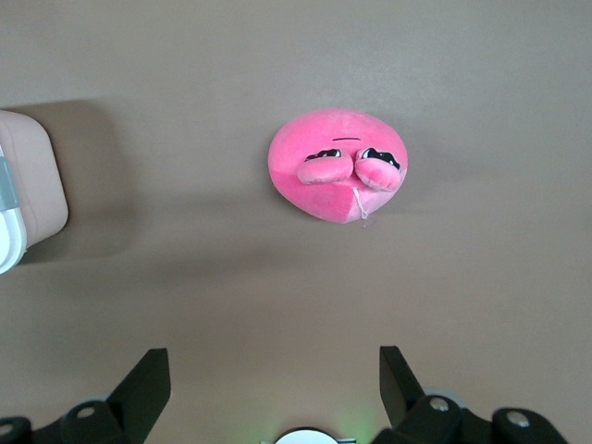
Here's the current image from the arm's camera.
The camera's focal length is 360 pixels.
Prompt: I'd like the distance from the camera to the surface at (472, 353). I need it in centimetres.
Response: Approx. 63.3cm.

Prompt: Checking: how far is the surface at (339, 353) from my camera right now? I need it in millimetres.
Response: Approx. 642mm.

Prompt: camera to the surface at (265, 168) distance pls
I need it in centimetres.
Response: Approx. 56.8cm.

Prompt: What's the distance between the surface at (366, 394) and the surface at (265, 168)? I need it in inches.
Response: Approx. 17.8in.

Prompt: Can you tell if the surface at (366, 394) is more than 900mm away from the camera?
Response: No.

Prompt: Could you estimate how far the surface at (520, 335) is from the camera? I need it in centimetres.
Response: Approx. 62.2cm.

